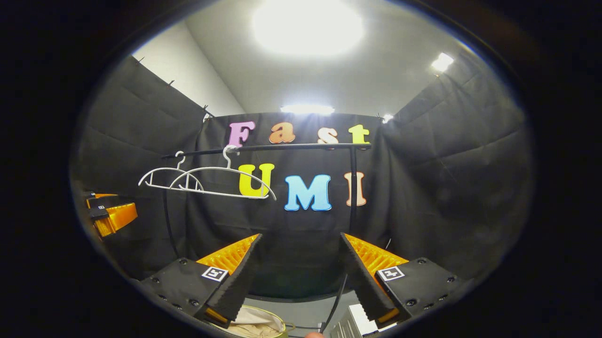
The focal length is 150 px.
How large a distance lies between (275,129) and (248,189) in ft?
2.082

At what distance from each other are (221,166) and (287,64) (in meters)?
1.942

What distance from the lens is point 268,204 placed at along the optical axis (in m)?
1.043

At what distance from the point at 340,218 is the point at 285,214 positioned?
39.8 centimetres

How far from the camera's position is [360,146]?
0.423 meters

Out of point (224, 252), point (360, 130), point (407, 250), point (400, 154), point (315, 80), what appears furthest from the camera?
point (315, 80)

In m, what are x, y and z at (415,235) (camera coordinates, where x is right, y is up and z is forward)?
(0.690, -0.439, 0.646)

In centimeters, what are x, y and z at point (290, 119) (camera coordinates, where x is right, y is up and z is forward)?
(-11.0, 55.7, 129.7)

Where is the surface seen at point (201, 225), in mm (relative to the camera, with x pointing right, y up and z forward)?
(-782, -465, 902)

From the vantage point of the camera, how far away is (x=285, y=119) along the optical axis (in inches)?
51.13

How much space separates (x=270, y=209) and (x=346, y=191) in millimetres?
575

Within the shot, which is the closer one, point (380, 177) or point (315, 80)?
point (380, 177)

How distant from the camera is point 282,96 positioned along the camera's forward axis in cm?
248.5

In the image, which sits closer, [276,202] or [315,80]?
[276,202]

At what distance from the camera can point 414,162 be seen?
0.768 metres

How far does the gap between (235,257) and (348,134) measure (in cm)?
128.7

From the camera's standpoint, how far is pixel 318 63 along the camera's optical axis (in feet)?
5.422

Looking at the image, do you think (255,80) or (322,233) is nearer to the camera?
(322,233)

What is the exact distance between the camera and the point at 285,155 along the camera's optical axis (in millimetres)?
1183

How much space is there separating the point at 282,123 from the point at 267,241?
1109 millimetres

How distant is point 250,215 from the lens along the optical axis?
0.994 m

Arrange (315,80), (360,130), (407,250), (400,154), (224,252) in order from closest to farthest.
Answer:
(224,252), (407,250), (400,154), (360,130), (315,80)

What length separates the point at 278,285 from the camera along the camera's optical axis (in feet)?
2.677
